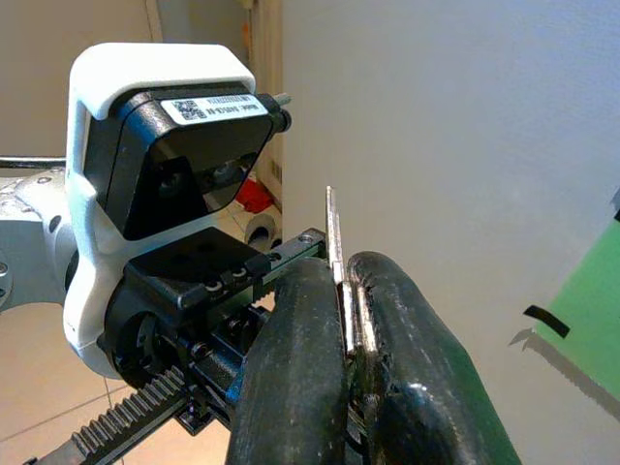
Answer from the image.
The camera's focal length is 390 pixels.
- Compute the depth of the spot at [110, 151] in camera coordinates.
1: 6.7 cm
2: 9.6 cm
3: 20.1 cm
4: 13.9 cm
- 2
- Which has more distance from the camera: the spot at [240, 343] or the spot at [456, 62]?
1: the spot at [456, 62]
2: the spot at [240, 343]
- 1
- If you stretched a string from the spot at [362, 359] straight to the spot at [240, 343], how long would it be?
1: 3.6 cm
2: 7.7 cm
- 2
